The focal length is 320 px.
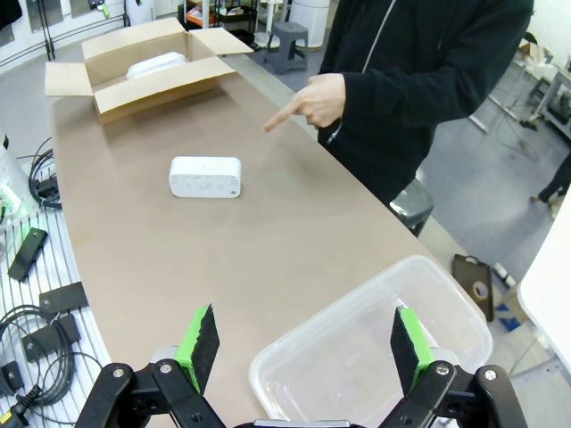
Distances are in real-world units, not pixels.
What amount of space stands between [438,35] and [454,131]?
247.0 cm

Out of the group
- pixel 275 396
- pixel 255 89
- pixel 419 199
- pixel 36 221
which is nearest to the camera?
pixel 275 396

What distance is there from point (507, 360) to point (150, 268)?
5.959 feet

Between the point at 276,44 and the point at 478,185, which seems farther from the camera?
the point at 276,44

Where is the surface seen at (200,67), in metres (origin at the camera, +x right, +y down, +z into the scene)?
(-0.216, -0.388, 0.739)

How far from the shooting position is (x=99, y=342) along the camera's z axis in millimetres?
562

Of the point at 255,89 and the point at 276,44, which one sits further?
the point at 276,44

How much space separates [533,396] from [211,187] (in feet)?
5.286

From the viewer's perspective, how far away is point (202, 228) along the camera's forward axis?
1.925 ft

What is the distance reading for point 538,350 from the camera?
1.388 metres

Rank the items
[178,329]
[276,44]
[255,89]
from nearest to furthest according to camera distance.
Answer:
[178,329], [255,89], [276,44]

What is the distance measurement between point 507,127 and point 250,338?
3767 mm

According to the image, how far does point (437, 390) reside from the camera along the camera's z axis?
79 millimetres

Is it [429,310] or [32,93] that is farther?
[32,93]

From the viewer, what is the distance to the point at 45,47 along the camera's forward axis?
9.043ft

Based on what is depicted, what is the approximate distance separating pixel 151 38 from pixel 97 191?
57.3 cm

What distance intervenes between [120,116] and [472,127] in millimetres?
3089

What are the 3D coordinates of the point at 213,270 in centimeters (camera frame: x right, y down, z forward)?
(-12.2, 8.5, 53.8)

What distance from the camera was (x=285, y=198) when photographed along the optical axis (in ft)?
2.145

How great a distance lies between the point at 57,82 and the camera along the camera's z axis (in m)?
0.620

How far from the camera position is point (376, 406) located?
1.401 feet

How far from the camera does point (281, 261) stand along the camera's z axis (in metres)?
0.565

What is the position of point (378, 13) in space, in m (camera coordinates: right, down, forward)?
(0.204, -0.454, 0.589)
